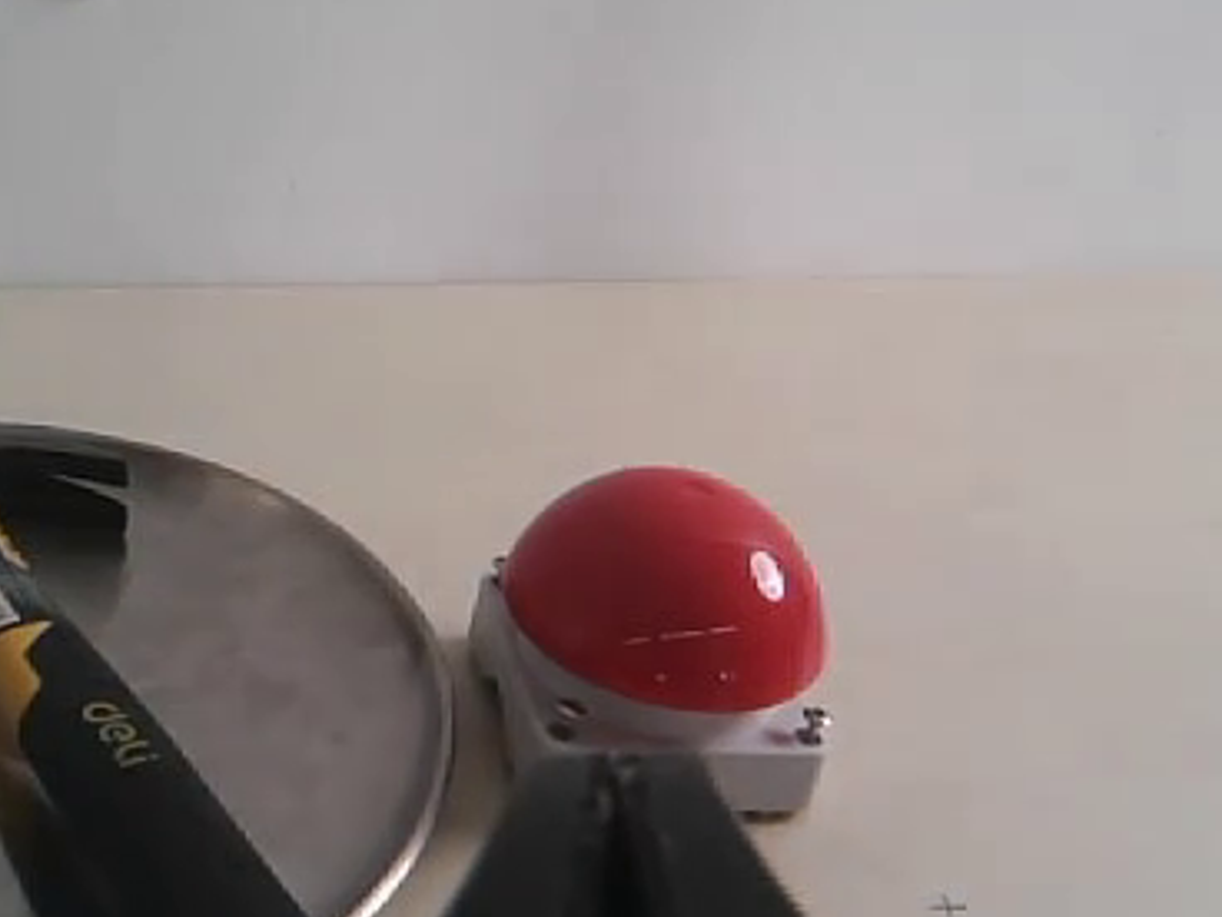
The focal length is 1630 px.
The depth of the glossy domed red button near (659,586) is 44.2 cm.
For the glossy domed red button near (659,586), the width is 8.7 cm.
